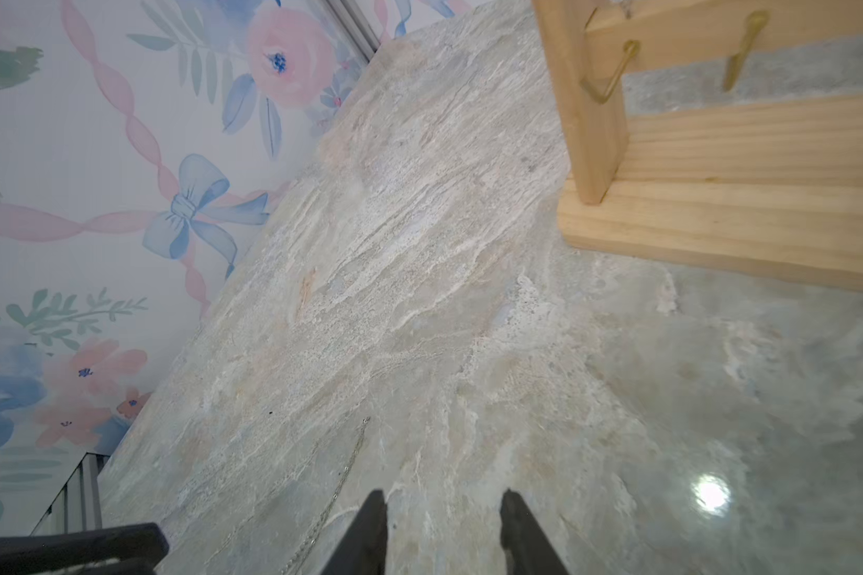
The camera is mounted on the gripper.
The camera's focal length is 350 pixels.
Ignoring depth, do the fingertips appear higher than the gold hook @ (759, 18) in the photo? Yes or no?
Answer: no
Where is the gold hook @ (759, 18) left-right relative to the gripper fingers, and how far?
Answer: right: 10.6 centimetres
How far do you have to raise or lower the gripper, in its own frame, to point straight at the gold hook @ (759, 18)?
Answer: up: 11.7 centimetres
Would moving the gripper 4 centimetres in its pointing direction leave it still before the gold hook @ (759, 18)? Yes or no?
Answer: yes
